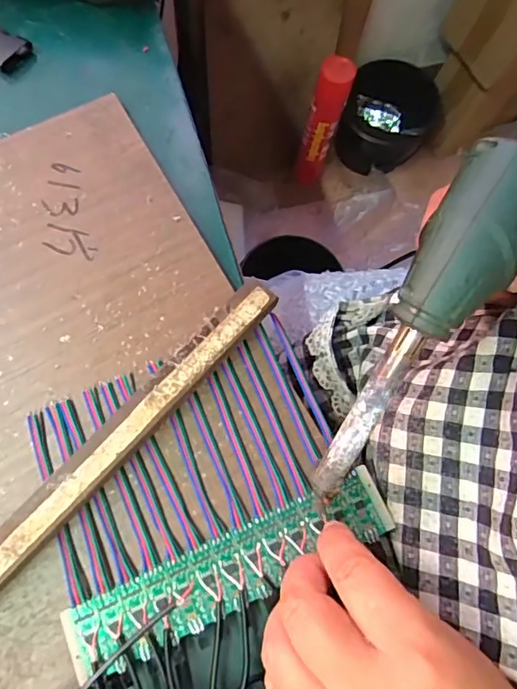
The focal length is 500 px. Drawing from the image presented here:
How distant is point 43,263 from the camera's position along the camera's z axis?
29.1 centimetres

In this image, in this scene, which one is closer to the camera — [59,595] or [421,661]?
[421,661]

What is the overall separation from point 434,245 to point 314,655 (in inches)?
6.67

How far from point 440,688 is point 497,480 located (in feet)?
0.319

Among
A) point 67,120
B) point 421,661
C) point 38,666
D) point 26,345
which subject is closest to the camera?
point 421,661

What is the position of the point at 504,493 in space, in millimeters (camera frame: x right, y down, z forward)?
(112, 66, 252)

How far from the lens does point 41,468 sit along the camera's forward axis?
261 millimetres

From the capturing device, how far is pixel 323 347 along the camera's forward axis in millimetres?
354

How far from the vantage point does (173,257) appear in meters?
0.301

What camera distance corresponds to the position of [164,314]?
0.957 feet

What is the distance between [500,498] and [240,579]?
0.129 m

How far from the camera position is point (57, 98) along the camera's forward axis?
34.5cm

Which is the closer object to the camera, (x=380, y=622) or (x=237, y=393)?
(x=380, y=622)

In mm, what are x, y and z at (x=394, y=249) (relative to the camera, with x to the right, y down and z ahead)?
(298, -215, 1132)

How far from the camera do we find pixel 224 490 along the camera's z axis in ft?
0.891

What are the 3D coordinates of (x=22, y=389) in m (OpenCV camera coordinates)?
(-0.131, 0.024, 0.273)

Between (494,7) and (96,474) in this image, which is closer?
(96,474)

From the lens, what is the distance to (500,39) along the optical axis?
87.5cm

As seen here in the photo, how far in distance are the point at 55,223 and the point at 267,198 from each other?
3.000 ft

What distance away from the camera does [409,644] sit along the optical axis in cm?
20.1

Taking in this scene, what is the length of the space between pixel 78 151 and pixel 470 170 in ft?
0.772

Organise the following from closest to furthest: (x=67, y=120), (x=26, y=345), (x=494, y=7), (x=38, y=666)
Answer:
(x=38, y=666)
(x=26, y=345)
(x=67, y=120)
(x=494, y=7)

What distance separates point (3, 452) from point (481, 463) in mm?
243
